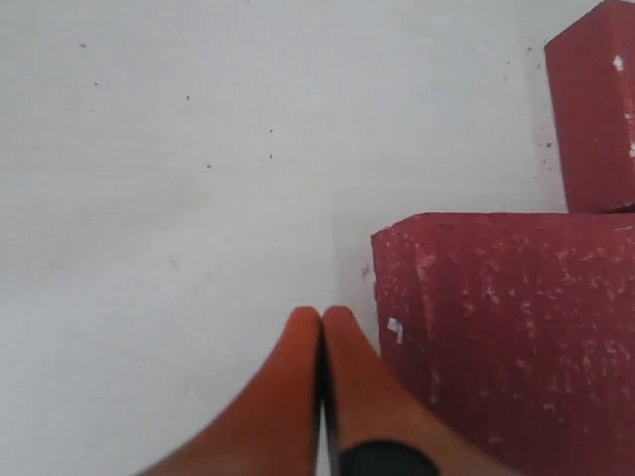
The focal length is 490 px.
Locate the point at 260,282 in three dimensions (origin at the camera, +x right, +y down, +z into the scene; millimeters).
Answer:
(-26, 32, 233)

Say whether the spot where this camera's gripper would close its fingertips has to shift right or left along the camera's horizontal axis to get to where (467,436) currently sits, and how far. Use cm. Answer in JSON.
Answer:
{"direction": "right", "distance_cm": 5.9}

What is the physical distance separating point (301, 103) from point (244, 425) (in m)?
0.210

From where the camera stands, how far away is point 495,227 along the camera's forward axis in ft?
0.725

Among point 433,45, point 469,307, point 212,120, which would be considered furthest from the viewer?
point 433,45

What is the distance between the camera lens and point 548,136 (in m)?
0.305

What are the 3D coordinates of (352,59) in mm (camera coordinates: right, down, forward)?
(21, -87, 274)

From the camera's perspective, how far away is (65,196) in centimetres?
21.6

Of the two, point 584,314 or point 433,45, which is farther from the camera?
point 433,45

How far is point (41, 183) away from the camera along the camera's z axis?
214 millimetres

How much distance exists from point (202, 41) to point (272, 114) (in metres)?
0.050

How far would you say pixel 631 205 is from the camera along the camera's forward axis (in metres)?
0.259

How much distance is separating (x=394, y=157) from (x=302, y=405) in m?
0.209

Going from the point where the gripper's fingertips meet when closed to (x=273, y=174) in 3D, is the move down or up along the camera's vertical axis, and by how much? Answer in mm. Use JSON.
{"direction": "up", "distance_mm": 53}

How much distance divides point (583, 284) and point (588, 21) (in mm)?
164

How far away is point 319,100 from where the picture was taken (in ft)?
0.862

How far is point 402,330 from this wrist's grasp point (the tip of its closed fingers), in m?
0.110

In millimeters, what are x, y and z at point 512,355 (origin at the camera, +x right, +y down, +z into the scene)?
(84, 59, 210)

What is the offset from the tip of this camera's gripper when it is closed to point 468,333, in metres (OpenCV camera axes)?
(0.062, 0.017, 0.086)

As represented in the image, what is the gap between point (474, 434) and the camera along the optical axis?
0.197 meters

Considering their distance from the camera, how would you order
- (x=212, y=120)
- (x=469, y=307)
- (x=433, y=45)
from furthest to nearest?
(x=433, y=45) > (x=212, y=120) > (x=469, y=307)

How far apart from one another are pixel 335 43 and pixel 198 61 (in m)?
0.077

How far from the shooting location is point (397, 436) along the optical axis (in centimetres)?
6.6

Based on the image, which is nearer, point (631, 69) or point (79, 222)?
point (79, 222)

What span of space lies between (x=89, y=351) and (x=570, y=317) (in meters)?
0.210

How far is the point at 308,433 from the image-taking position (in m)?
0.068

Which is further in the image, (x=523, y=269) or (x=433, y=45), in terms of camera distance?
(x=433, y=45)
